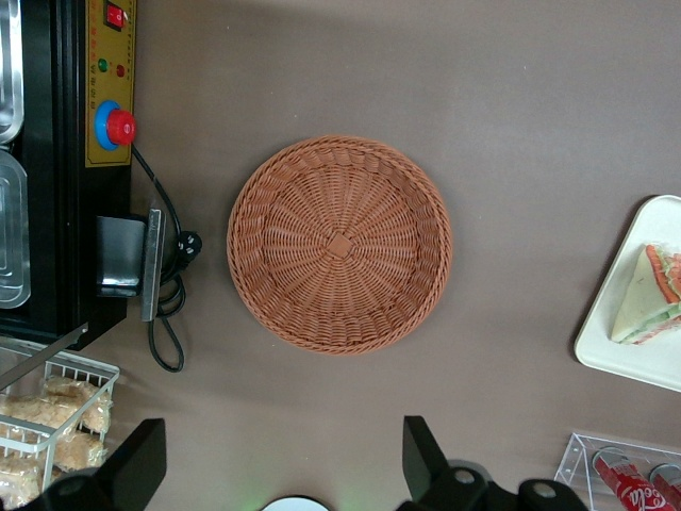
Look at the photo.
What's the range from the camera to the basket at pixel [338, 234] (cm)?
56.8
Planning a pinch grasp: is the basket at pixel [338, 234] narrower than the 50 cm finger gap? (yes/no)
Yes
